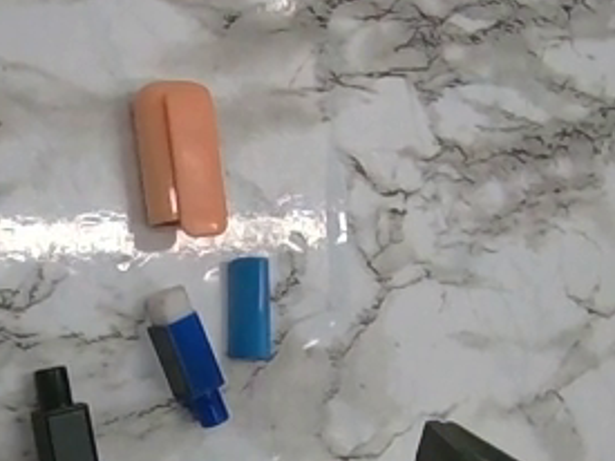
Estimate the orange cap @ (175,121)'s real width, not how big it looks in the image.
22 mm
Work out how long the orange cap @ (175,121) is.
41 mm
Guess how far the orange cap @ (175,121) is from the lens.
241 mm
